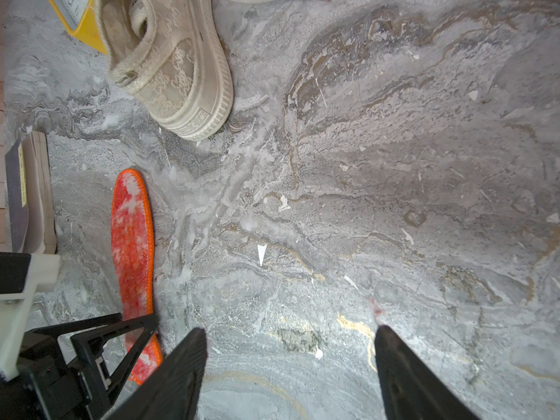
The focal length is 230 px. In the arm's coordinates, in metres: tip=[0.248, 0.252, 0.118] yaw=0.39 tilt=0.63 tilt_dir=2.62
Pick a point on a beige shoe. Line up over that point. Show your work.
Beige shoe: pixel (173, 65)
Spot straight below the gripper: (347, 277)
Error right in the image: about -0.124 m
Error up in the image: about 0.157 m
Image right, in the arm's axes = (cos(yaw), sin(yaw)) = (cos(0.39), sin(0.39)) = (0.925, 0.380)
Image up, in the arm's axes = (-sin(yaw), cos(yaw)) = (-0.380, 0.925)
Move = error right * image right + error up * image up = -0.124 * (0.925, 0.380) + 0.157 * (-0.380, 0.925) = (-0.174, 0.098) m
Target = tip + move = (0.248, 0.252) + (-0.174, 0.098) = (0.074, 0.350) m
Length of the move = sqrt((-0.174)^2 + 0.098^2) = 0.200 m
Lined up before the move (within 0.02 m)? 0.200 >= 0.02, so no
